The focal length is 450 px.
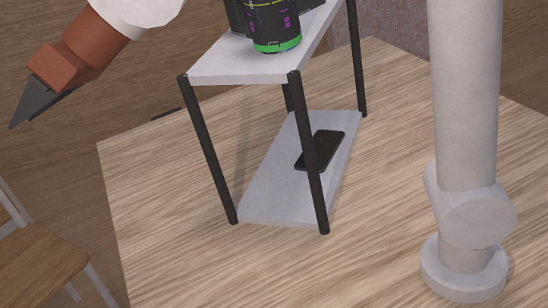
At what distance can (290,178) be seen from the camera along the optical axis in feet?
3.017

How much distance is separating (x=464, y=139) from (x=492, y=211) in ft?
0.349

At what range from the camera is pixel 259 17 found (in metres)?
0.656

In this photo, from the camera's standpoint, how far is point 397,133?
996 millimetres

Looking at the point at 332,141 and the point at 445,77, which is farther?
the point at 332,141

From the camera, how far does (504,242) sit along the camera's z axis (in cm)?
70.8

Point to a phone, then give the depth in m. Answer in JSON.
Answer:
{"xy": [323, 149], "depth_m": 0.963}

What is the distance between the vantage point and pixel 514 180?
80.9 centimetres

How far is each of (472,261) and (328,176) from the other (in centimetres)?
34.2

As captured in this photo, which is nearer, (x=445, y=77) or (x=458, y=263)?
(x=445, y=77)

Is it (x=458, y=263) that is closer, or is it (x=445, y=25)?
(x=445, y=25)

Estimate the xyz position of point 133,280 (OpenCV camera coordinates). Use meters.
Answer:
(-0.250, 0.224, 0.807)

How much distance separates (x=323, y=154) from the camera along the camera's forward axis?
948 millimetres

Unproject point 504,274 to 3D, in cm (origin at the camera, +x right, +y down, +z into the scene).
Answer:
(32.0, 16.7, 62.7)

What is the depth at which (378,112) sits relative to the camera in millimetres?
1077

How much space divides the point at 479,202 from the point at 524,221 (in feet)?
0.858

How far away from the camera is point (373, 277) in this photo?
2.319ft

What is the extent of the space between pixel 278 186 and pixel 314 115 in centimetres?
25.9
